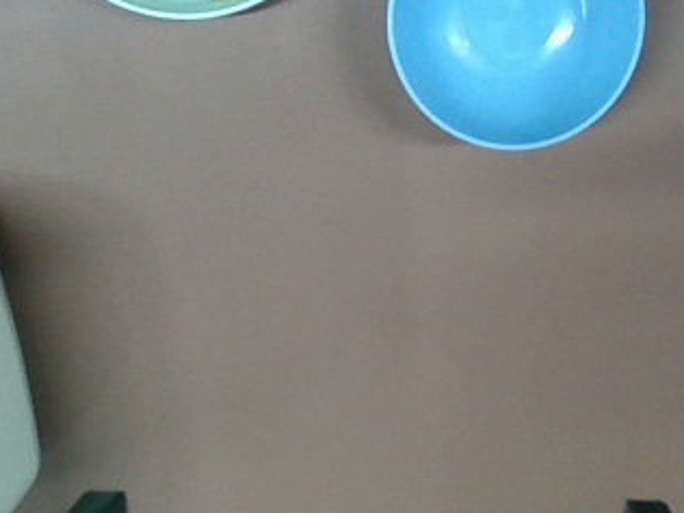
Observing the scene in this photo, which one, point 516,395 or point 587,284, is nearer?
point 587,284

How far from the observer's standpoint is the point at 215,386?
59.8cm

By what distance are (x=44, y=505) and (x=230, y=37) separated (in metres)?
0.380

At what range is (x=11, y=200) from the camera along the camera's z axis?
56.1 cm

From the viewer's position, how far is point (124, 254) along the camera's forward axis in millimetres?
567

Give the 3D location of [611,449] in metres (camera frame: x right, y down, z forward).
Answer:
(0.191, 0.136, 0.581)

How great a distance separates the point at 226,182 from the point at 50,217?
0.389ft

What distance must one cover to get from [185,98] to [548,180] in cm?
23.1

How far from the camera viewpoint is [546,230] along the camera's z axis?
0.528m

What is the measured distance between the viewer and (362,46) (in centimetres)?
50.1

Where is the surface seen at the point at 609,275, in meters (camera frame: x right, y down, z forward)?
(0.175, 0.013, 0.534)

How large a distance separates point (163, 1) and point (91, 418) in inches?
11.88

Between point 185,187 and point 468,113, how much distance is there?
0.190 meters

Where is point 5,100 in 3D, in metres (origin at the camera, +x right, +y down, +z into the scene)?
(-0.206, -0.097, 0.537)

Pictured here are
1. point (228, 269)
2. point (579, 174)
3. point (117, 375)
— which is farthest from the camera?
point (117, 375)

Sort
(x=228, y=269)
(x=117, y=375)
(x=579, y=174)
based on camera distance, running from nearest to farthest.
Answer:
(x=579, y=174) → (x=228, y=269) → (x=117, y=375)

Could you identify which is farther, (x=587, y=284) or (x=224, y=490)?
(x=224, y=490)

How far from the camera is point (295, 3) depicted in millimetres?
495

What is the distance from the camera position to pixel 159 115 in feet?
1.738

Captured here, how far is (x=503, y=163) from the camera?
0.516 m

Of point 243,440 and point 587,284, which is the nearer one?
point 587,284

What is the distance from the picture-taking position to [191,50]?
1.680 feet

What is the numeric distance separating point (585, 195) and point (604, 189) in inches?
0.50
